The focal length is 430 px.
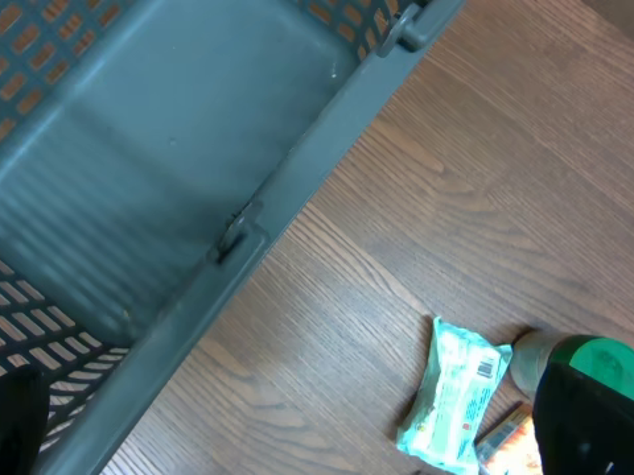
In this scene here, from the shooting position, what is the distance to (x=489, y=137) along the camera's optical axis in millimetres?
462

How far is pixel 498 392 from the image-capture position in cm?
42.5

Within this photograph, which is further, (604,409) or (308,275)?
(308,275)

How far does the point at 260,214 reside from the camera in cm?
16.1

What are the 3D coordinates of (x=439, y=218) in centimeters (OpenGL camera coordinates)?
(12.2, 1.9, -44.4)

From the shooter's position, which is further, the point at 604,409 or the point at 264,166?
the point at 264,166

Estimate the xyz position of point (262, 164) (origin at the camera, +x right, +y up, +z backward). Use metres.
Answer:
(-0.053, 0.069, -0.405)

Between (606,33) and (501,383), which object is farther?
(606,33)

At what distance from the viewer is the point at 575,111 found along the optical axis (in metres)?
0.478

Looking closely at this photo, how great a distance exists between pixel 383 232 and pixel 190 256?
189 mm

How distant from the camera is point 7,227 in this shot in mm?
366

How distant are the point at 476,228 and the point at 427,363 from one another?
0.468 feet

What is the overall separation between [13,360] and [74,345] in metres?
0.056

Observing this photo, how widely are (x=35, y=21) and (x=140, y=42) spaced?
0.327 feet

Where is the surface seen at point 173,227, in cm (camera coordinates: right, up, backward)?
(-13.3, 0.9, -38.6)

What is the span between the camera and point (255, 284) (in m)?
0.413

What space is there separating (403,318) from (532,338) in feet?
0.387

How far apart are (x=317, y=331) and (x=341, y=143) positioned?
0.276 metres

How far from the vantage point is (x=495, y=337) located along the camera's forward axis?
1.422ft

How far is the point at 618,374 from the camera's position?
0.354 meters

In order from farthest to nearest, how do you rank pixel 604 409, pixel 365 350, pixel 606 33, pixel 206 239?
pixel 606 33 → pixel 365 350 → pixel 206 239 → pixel 604 409

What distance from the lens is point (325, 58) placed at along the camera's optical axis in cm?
42.4

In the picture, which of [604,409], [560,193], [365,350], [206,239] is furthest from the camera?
[560,193]
